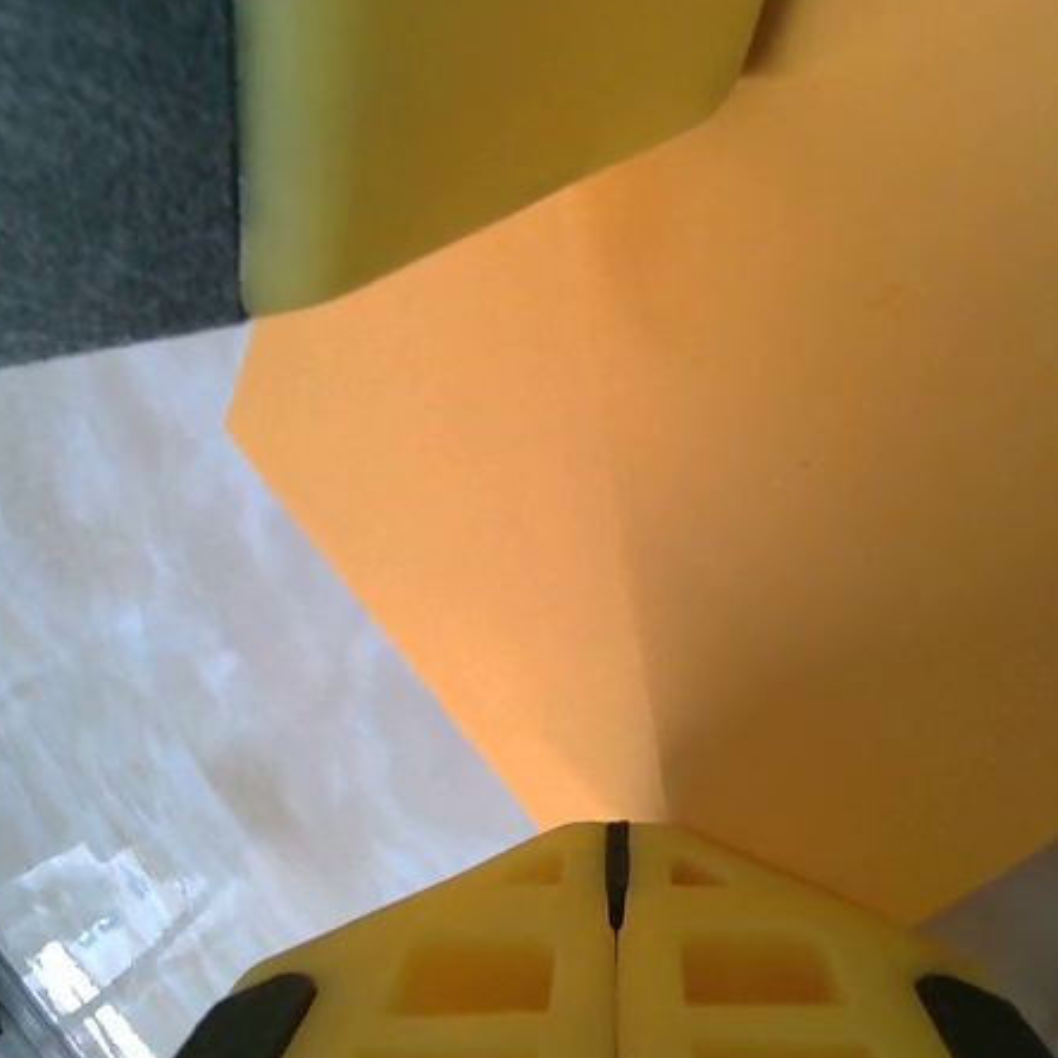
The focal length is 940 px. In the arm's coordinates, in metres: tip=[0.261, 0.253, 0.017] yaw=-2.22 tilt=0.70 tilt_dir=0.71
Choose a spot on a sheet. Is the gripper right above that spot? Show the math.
Sheet: pixel (925, 463)
Where the gripper would land: (663, 839)
Error right in the image ≈ 0.024 m
Error up in the image ≈ 0.045 m
Image right, in the arm's axes = (cos(yaw), sin(yaw)) = (cos(-2.22), sin(-2.22)) = (-0.605, -0.797)
Image up, in the arm's axes = (-sin(yaw), cos(yaw)) = (0.797, -0.605)
Move = error right × image right + error up × image up = 0.024 × (-0.605, -0.797) + 0.045 × (0.797, -0.605) = (0.021, -0.046) m
New position = tip + move = (0.261, 0.253) + (0.021, -0.046) = (0.282, 0.207) m
Length of the move = √(0.021² + (-0.046)²) = 0.051 m
Lined up (within 0.02 m)? 0.051 ≥ 0.02, so no
